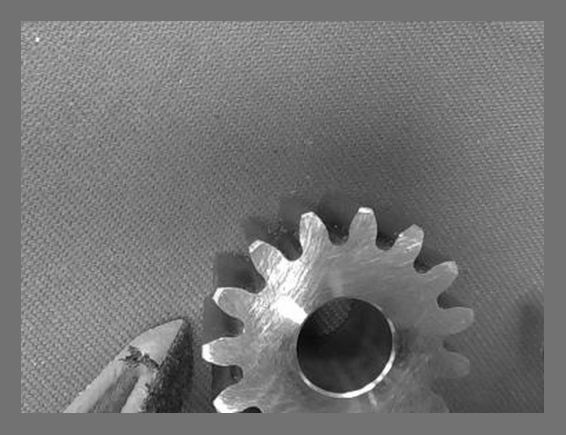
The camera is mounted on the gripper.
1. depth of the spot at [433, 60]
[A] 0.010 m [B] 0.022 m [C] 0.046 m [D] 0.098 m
D
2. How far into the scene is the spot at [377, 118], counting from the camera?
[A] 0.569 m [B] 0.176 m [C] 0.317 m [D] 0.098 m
D
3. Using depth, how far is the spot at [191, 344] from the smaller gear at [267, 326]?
0.017 m
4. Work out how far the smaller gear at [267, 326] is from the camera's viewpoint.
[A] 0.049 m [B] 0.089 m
B
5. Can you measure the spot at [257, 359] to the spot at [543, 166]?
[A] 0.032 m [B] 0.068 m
B
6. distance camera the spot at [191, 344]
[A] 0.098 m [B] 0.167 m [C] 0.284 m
A
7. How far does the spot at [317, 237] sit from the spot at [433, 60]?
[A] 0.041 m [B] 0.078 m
A
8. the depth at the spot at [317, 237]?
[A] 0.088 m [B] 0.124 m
A
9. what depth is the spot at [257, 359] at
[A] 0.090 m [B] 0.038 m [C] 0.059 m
A
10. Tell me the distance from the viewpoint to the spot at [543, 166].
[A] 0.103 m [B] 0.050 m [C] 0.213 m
A
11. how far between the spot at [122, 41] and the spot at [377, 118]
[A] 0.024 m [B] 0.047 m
B
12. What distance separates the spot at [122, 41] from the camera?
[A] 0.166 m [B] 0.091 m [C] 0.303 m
B
